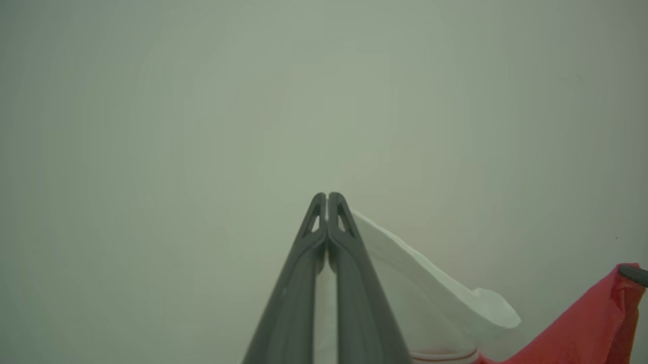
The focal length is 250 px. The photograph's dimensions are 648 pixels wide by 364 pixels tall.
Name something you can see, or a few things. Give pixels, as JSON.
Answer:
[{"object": "garment", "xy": [582, 328]}]

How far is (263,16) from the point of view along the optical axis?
0.368 m
